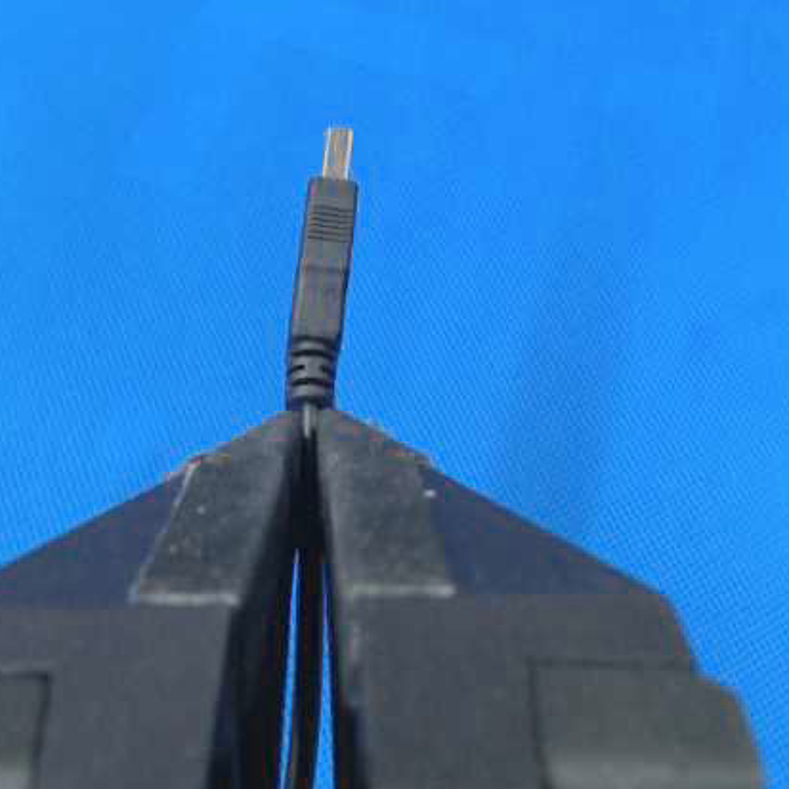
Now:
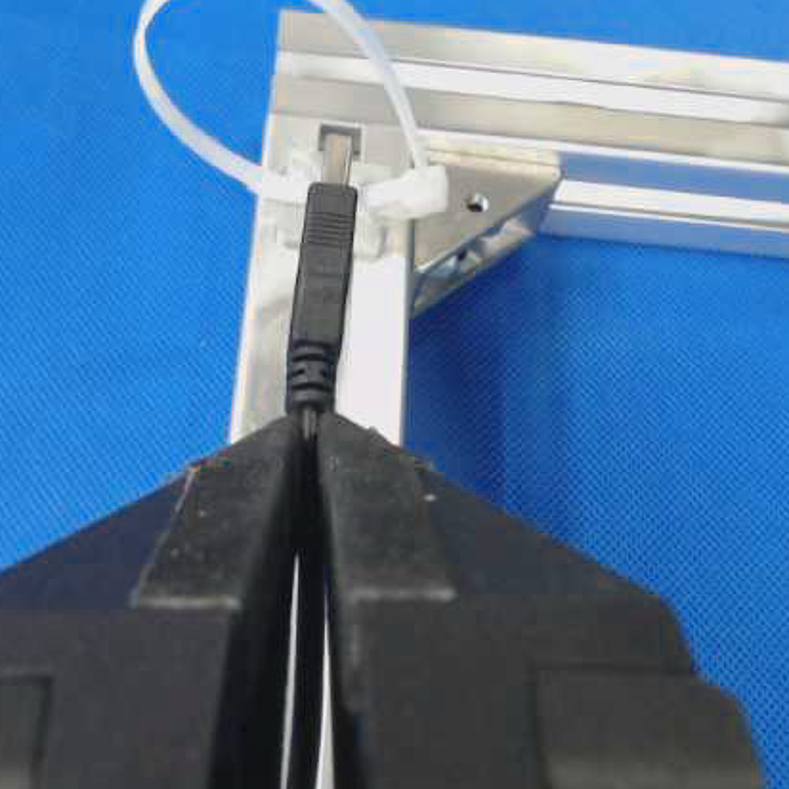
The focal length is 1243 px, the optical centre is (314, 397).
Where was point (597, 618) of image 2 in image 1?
on the gripper
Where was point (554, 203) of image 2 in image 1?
out of view
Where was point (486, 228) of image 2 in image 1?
out of view
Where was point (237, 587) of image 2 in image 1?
on the gripper
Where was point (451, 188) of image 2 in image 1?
out of view
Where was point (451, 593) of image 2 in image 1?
on the gripper
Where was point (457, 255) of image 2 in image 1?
out of view
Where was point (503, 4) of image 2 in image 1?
out of view
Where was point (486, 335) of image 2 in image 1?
out of view
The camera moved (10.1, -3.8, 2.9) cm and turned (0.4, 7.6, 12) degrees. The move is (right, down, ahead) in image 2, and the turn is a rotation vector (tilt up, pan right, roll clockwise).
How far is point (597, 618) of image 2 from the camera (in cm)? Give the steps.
Same point in image 1: it moves with the camera, so can't triangulate
Depth: about 9.0 cm
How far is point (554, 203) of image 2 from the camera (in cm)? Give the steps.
Same point in image 1: out of view, so can't triangulate
Depth: about 23.1 cm
